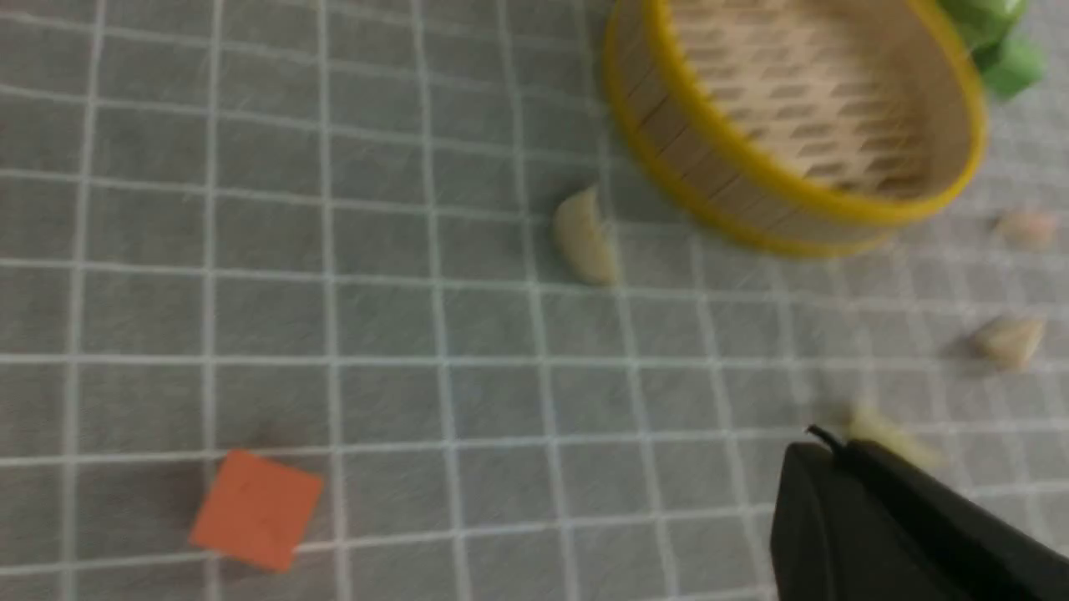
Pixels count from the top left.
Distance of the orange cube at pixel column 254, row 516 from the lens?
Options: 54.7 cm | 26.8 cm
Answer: 26.8 cm
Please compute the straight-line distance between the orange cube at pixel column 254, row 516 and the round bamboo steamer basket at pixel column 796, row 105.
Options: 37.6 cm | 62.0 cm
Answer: 37.6 cm
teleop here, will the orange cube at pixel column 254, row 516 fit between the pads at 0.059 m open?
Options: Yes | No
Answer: Yes
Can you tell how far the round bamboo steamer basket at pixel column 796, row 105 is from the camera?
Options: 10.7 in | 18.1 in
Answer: 18.1 in
